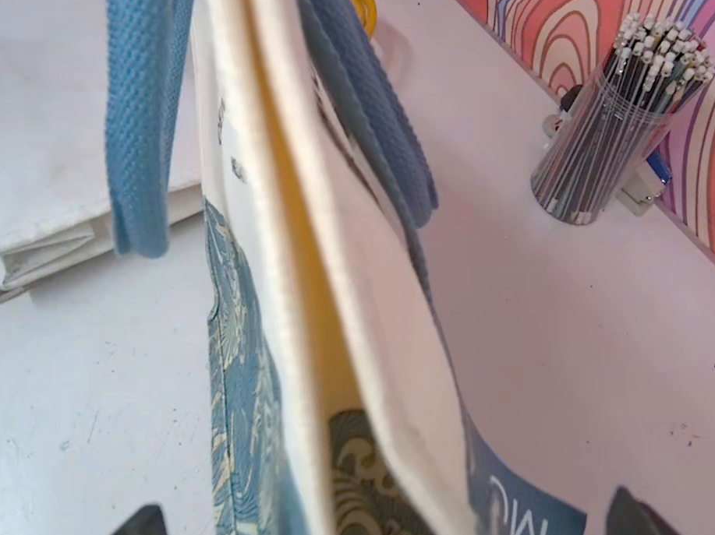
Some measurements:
How much length does the pencil cup have? Answer: I make the pencil cup about 139 mm.
Can you tell whether the pencil cup is broader than 100 mm? Reply YES or NO. Answer: NO
